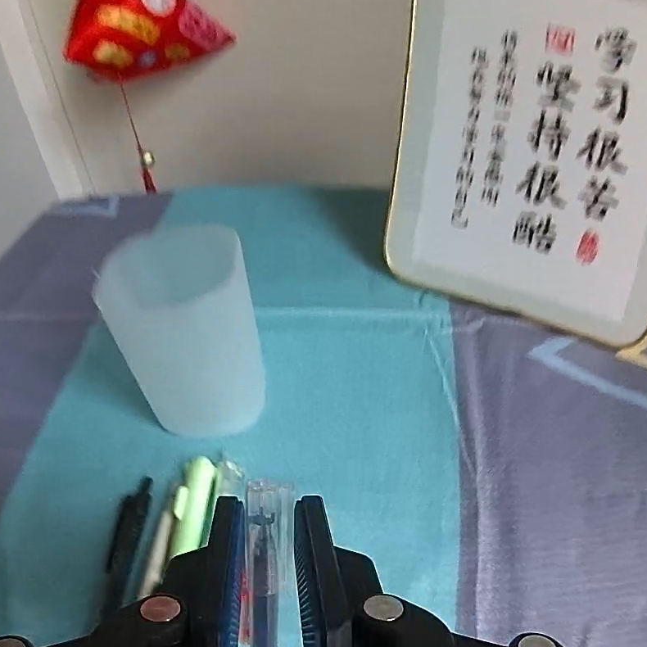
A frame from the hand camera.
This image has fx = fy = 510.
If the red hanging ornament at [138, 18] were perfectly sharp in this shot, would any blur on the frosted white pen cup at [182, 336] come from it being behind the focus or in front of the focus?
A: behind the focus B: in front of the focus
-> B
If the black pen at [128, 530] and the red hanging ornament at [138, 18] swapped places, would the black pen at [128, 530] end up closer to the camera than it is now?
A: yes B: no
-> B
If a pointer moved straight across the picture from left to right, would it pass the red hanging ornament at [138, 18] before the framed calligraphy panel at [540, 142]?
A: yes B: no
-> A
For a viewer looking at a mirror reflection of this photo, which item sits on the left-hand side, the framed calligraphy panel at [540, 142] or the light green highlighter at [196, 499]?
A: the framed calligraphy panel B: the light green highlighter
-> A
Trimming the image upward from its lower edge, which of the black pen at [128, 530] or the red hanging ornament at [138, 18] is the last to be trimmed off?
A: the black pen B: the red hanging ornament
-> B
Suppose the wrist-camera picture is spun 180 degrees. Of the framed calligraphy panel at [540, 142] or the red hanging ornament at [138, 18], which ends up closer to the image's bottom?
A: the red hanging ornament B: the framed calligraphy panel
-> A
